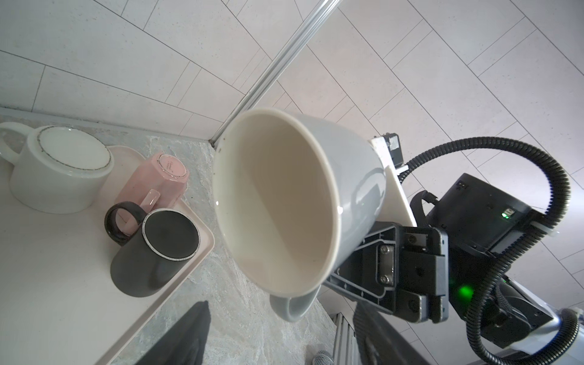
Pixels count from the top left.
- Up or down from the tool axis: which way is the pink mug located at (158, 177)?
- Go down.
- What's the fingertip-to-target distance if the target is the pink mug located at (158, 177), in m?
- Looks like 0.290 m.
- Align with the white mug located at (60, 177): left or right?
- Left, I think.
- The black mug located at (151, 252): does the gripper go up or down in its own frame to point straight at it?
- Move down.
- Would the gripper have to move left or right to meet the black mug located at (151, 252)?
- I'd say left.
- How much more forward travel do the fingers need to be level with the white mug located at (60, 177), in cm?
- Approximately 16.0 cm.
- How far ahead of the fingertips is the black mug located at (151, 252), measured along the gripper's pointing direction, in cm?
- The black mug located at (151, 252): 12.5 cm.
